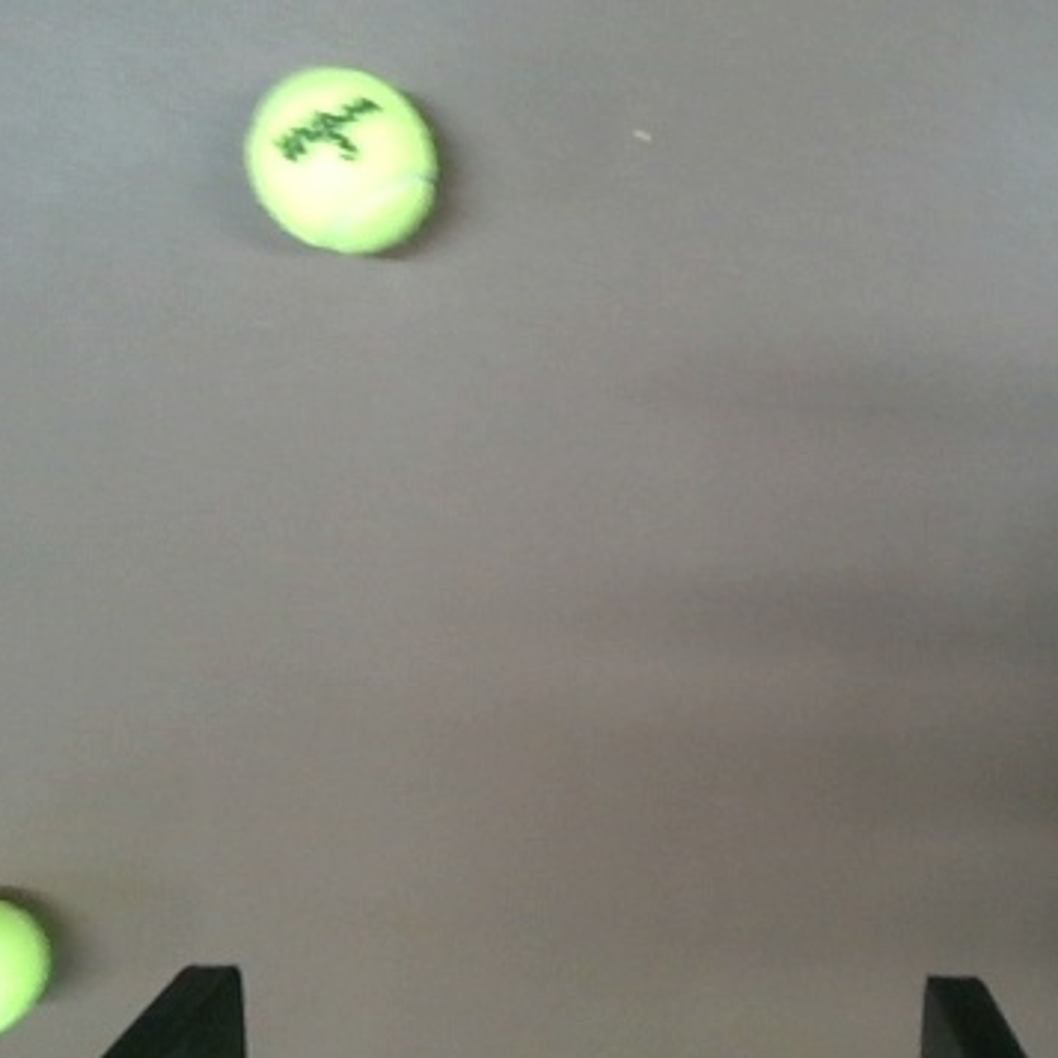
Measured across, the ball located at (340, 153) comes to 7.0cm.
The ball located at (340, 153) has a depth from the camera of 42.7cm.
